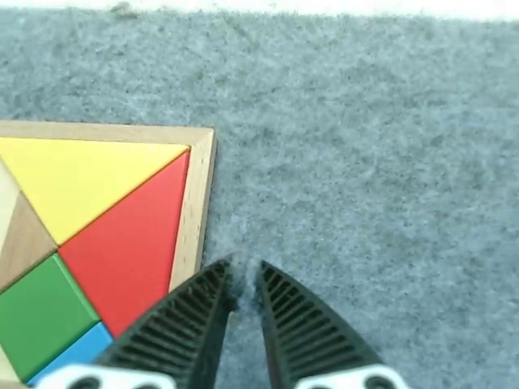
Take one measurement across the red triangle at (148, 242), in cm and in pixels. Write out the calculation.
Actual size ≈ 3.8 cm
Opposite edges: (118, 203), (171, 271)
Apparent size = √((171 − 118)² + (271 − 203)²) = 86 px
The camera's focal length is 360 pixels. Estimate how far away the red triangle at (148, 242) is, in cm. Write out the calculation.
Depth = focal length × actual size / apparent size = 360 × 3.8 / 86 = 15.9 cm
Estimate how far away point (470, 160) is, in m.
0.168
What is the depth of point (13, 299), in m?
0.146
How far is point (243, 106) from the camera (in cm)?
18.1
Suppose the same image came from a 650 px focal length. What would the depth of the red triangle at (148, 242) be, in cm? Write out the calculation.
Depth = focal length × actual size / apparent size = 650 × 3.8 / 86 = 28.7 cm
